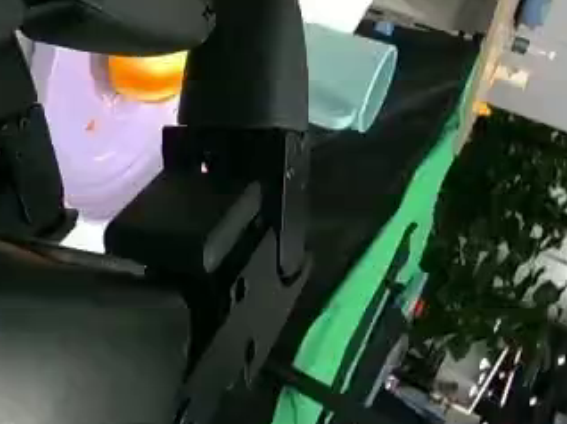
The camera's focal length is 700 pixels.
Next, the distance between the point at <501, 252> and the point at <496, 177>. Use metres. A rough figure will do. 0.5 meters
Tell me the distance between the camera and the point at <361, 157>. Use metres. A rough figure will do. 1.1 meters
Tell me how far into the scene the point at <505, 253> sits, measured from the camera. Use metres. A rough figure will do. 4.2 meters
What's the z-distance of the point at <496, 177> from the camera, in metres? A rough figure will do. 3.9 meters
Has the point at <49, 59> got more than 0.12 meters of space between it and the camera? yes
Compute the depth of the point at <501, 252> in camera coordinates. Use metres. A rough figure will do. 4.2 meters
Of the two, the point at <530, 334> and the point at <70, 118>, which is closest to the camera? the point at <70, 118>
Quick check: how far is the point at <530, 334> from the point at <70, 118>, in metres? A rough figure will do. 4.5 meters
